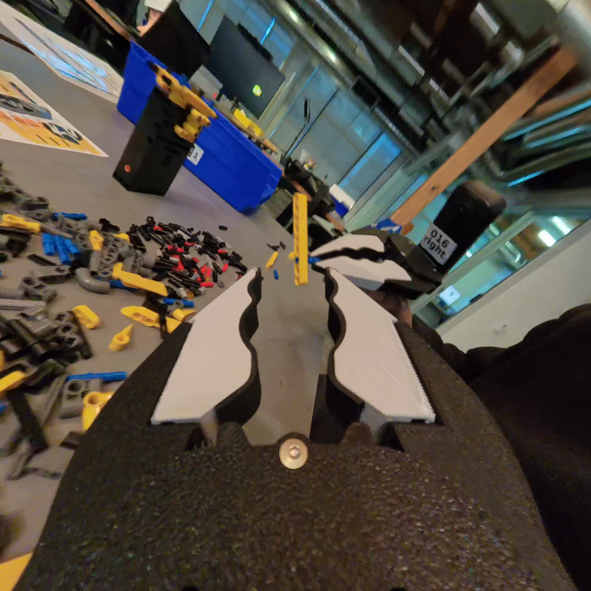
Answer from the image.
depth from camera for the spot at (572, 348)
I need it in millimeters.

approximately 229 mm

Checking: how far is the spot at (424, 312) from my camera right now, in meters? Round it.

approximately 4.57 m

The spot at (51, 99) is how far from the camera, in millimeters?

approximately 299 mm

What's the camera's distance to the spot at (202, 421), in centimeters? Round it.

approximately 6 cm

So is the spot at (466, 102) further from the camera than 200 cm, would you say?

yes

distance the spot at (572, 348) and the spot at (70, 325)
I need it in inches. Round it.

approximately 15 in

